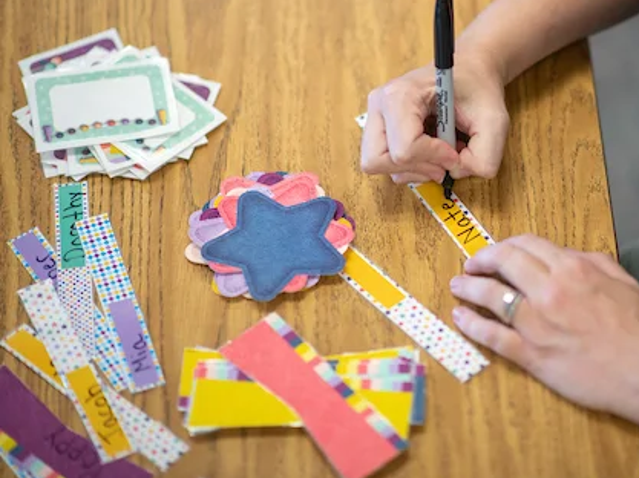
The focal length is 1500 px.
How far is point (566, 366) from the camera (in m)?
0.887
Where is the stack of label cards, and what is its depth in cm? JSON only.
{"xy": [112, 109], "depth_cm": 103.3}
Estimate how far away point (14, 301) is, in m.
0.942
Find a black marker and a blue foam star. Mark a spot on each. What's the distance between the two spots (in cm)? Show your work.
Black marker: pixel (445, 77), depth ~ 95.2 cm
Blue foam star: pixel (276, 242), depth ~ 95.6 cm
Gap across the image ~ 15.1 cm
Depth gap = 95.6 - 95.2 = 0.4 cm
Straight-line distance = sqrt(gap across the image**2 + depth gap**2) = sqrt(15.1**2 + 0.4**2) = 15.1 cm
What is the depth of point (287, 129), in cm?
102.3
